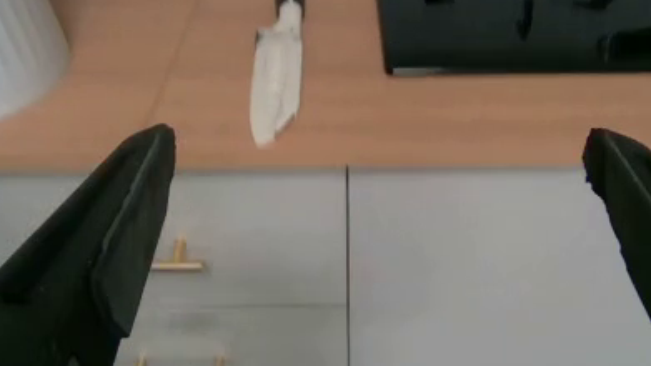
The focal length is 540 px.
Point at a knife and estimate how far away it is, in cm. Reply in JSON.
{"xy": [275, 80], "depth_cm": 43.7}
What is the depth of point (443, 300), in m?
0.570
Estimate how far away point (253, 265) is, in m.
0.525
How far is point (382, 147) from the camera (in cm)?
40.2
